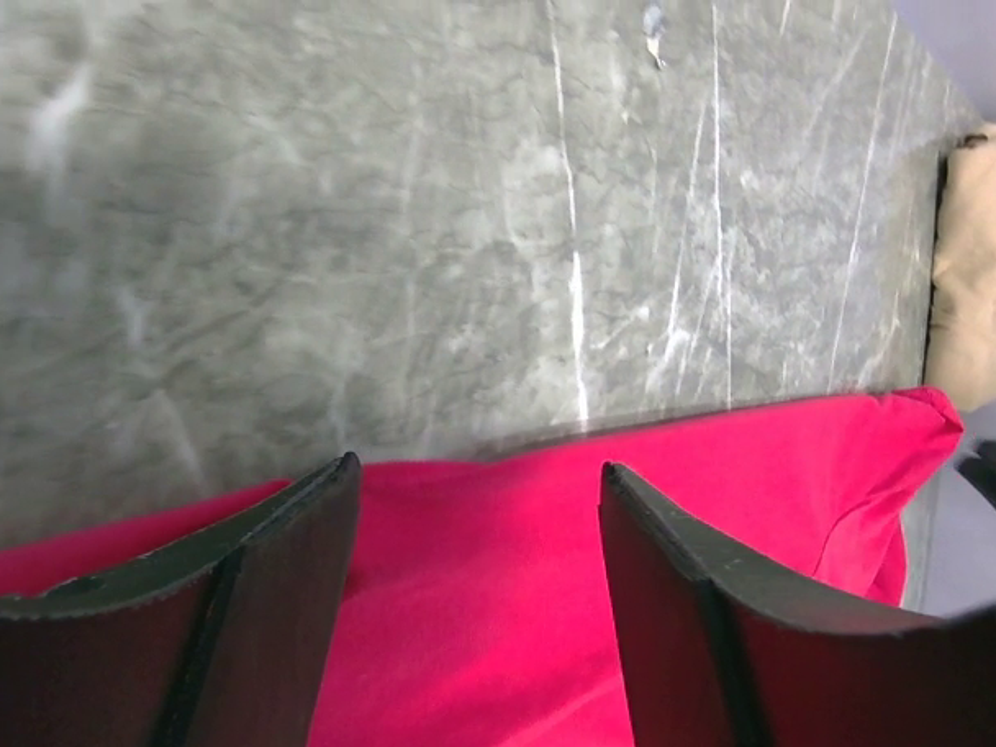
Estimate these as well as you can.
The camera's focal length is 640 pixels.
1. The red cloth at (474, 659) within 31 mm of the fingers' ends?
no
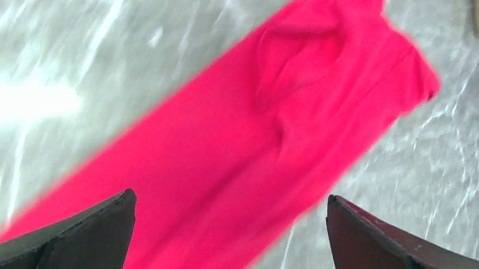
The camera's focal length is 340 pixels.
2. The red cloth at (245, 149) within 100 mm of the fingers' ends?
no
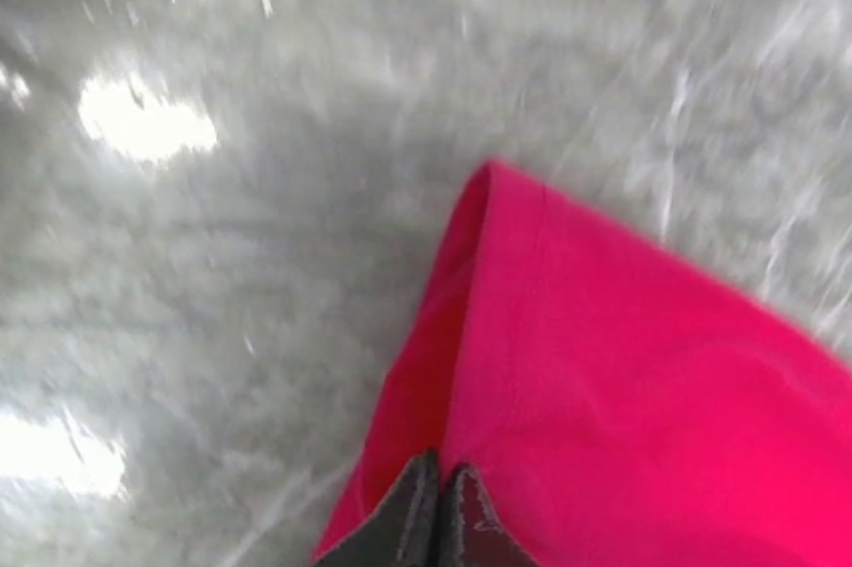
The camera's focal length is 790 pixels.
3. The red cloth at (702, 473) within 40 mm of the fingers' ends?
no
